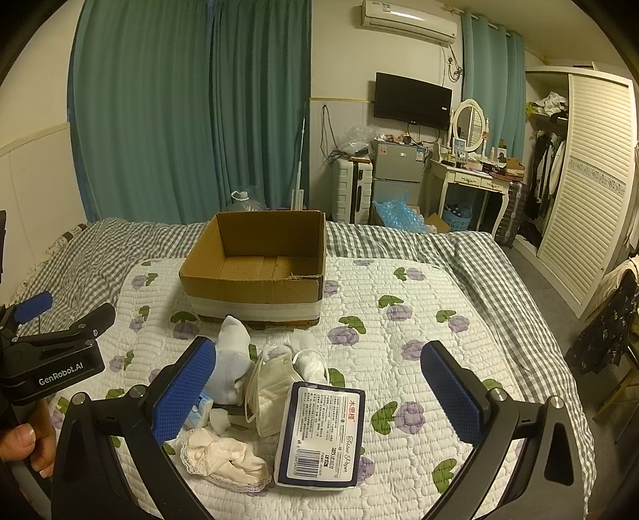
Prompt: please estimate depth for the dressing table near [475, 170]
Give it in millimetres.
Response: 1739

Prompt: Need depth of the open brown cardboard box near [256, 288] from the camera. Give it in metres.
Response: 0.330

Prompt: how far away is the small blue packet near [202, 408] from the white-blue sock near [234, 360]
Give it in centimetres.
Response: 7.7

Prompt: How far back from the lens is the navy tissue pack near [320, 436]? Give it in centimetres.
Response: 20.3

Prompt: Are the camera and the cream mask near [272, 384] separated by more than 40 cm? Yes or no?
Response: No

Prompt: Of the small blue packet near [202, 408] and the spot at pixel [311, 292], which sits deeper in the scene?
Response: spot at pixel [311, 292]

